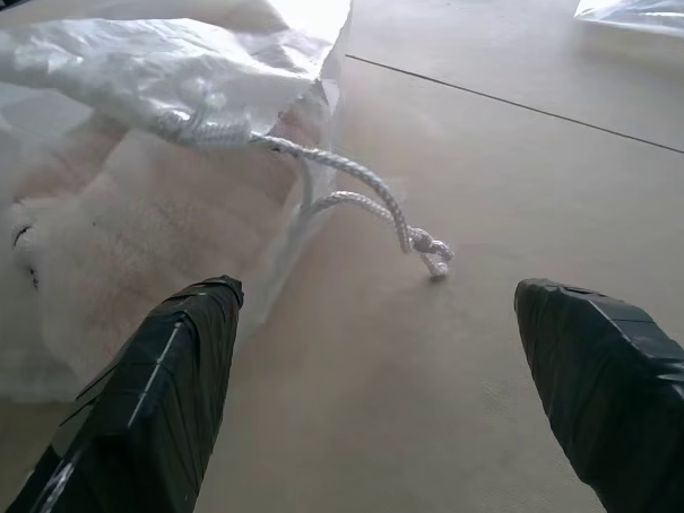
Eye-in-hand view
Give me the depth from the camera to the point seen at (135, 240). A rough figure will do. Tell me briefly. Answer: I'd estimate 12 cm.
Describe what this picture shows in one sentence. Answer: Two black, tape-wrapped gripper fingers reach over a plain, light-coloured surface towards a translucent drawstring bag with something soft, pale and pinkish inside.
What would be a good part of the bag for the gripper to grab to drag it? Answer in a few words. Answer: The knotted drawstring at its opening.
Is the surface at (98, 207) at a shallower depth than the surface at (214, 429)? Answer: no
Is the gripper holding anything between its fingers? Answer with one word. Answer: No
